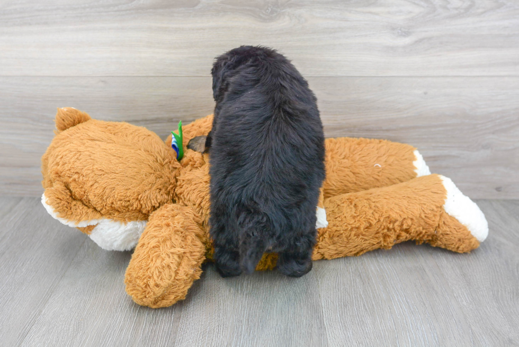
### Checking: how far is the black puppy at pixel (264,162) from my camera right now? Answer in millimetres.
The camera is 608 mm from the black puppy at pixel (264,162).

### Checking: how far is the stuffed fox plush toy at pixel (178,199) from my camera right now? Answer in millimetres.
It's about 713 mm away.

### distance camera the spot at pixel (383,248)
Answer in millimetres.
Roughly 759 mm from the viewpoint.

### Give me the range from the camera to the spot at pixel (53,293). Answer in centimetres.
Maybe 69.4 cm.

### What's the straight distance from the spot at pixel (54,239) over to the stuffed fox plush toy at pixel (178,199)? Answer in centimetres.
~26.9 cm

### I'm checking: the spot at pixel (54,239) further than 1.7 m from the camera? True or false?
False.

